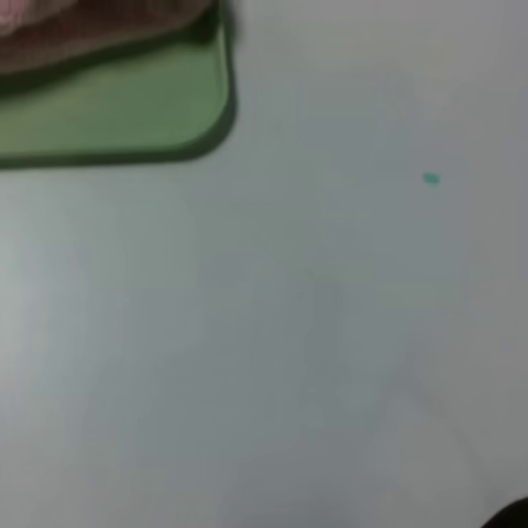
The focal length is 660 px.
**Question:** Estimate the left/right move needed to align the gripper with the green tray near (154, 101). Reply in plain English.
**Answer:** Something like 4.4 cm left.

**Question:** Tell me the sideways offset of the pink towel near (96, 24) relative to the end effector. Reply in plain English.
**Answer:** From here, 6.7 cm left.

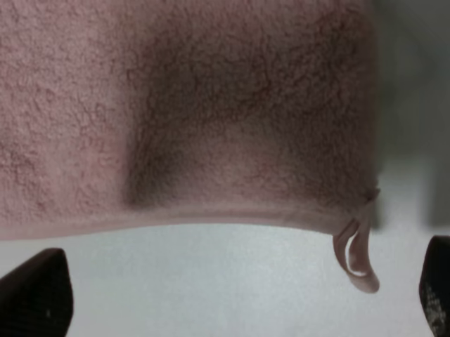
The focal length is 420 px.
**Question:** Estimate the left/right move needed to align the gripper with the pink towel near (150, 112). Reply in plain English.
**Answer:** Something like 2.8 cm left.

